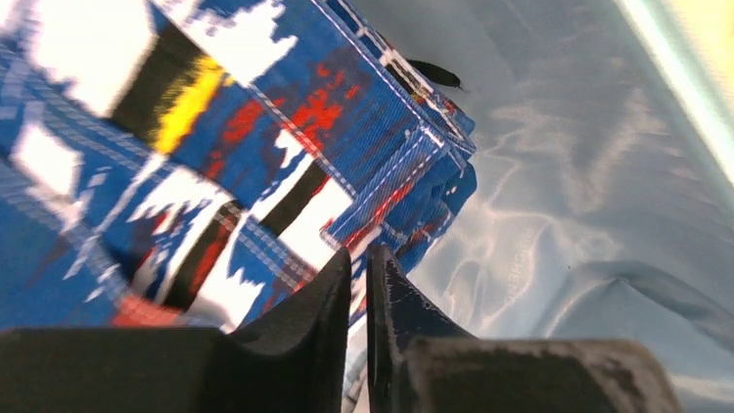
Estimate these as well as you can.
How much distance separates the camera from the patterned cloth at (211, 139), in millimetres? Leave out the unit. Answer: 152
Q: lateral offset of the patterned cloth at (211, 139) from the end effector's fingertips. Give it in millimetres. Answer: 56 to the left
